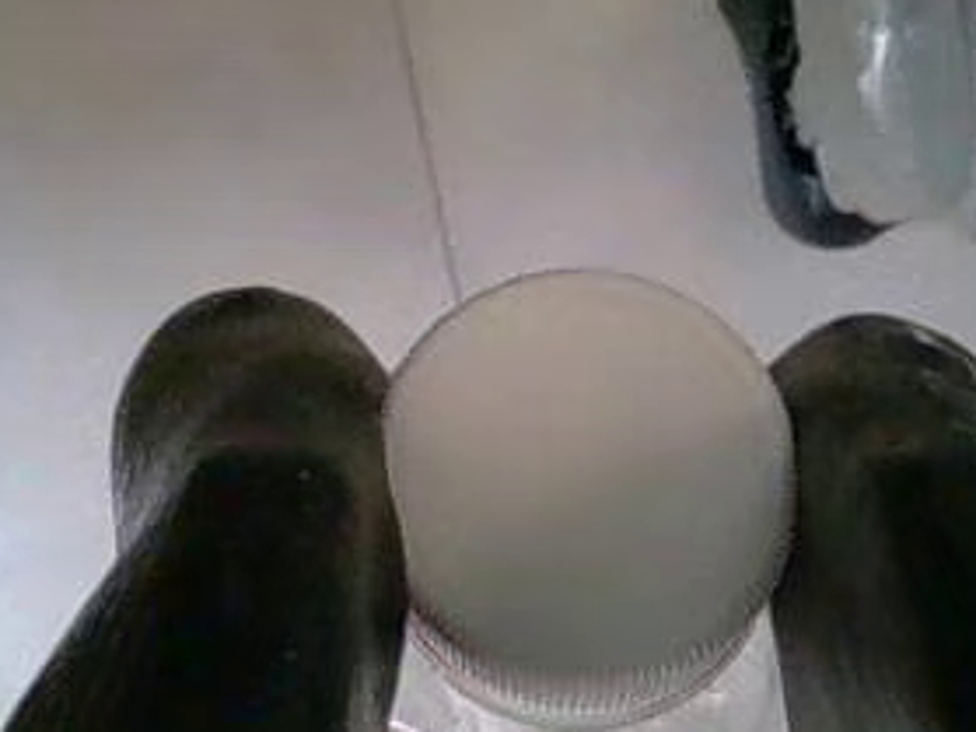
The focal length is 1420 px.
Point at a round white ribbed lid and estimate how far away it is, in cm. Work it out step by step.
Position in the image: (592, 488)
Edge pixels: (587, 274), (587, 723)
Size in pixels = 723 − 274 = 449 px
Actual size ≈ 2.8 cm
Depth = focal length × actual size ÷ size in pixels = 1420 × 2.8 ÷ 449 = 8.9 cm
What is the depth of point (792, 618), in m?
0.089
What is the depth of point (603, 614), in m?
0.086
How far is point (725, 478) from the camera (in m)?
0.087
